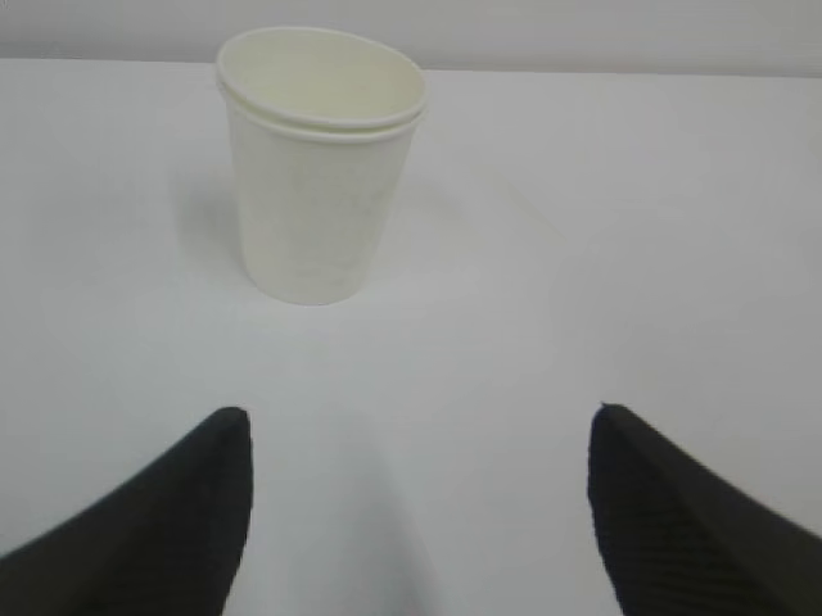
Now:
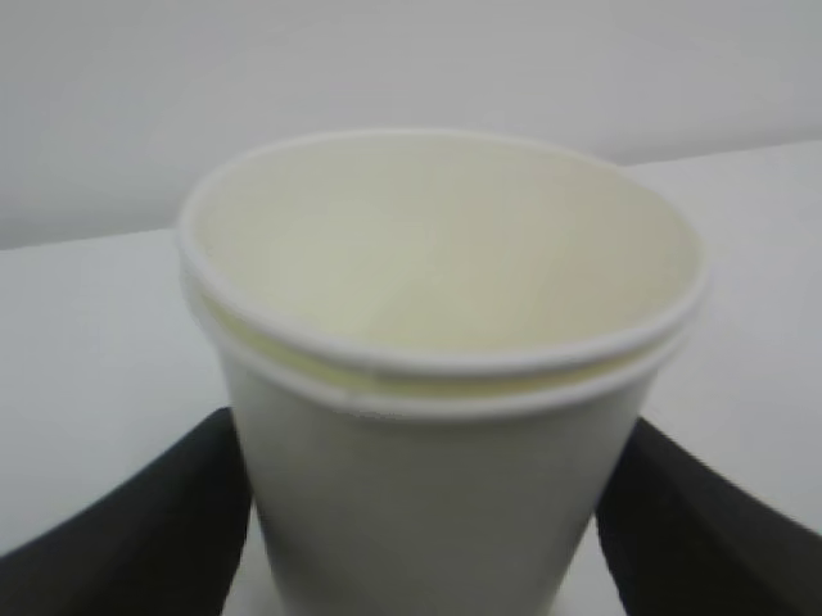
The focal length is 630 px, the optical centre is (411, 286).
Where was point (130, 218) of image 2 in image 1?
[166, 53]
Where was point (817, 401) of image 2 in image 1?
[571, 226]
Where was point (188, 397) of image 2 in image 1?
[203, 165]
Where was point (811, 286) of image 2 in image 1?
[617, 169]
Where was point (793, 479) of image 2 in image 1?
[528, 255]
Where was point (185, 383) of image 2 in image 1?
[202, 158]
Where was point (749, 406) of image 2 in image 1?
[528, 222]
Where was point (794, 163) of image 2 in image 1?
[676, 86]
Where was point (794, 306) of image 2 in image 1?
[596, 178]
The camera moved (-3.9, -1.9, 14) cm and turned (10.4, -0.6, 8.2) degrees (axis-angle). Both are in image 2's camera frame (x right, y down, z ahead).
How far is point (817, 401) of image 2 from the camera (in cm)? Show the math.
Same point in image 1: (571, 226)
Lens distortion: small
Without the rotation = (571, 226) rotated by (-10.4, 0.6, -8.2) degrees = (575, 318)
Shift in x = 575 − 817 = -242 px
Pixels from centre = 575 − 411 = 164 px
Depth = (focal length × move right − pixels from centre × move ahead) / shift = (630 × (-3.9) − 164 × 14) / (-242) = (-2457 − 2296) / (-242) = -4753 / (-242) = 19.6 cm
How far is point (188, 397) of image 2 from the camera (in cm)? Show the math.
Same point in image 1: (203, 165)
Lens distortion: small
Without the rotation = (203, 165) rotated by (-10.4, 0.6, -8.2) degrees = (206, 310)
Shift in y = 310 − 397 = -87 px
Pixels from centre = 310 − 286 = 24 px
Depth = (focal length × move down − pixels from centre × move ahead) / shift = (630 × (-1.9) − 24 × 14) / (-87) = (-1197 − 336) / (-87) = -1533 / (-87) = 17.6 cm
